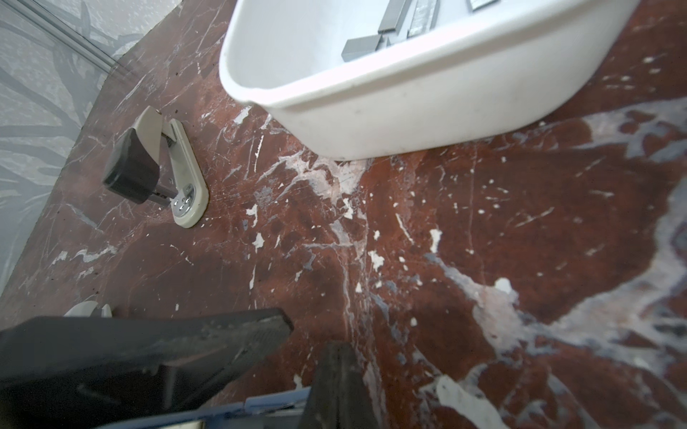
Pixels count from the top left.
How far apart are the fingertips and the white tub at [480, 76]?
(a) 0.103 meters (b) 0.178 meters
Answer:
a
